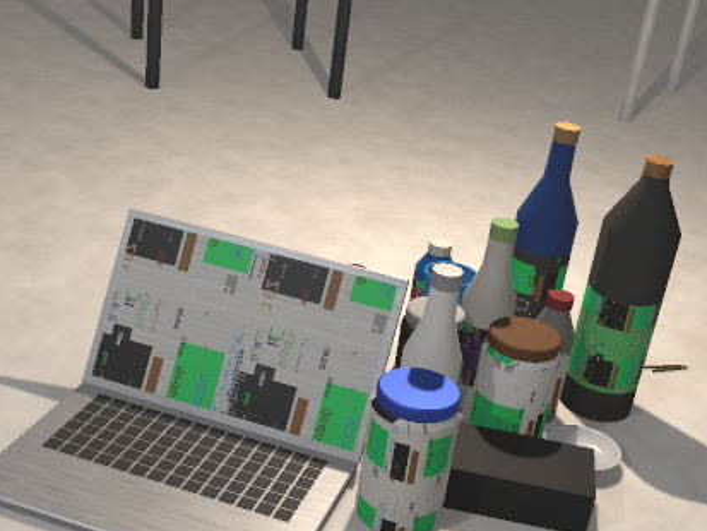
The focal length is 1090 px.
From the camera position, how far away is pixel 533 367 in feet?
3.683

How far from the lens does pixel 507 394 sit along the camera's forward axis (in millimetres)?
1137

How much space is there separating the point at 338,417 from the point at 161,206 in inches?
26.82

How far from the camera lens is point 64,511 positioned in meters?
0.992

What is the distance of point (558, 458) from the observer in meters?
1.105

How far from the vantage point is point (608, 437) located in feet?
3.982

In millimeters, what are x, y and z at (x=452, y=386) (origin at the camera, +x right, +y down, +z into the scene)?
(93, 113, 1015)

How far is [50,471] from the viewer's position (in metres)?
1.043

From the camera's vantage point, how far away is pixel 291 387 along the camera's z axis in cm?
114.3

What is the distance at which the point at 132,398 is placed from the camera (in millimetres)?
1177

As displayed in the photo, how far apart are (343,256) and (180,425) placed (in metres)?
0.536

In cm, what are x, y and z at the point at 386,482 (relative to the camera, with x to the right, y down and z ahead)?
(3.0, 20.2, 100.4)

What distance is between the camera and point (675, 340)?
1500mm

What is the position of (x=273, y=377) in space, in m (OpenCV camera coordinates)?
(-0.085, 0.119, 1.149)
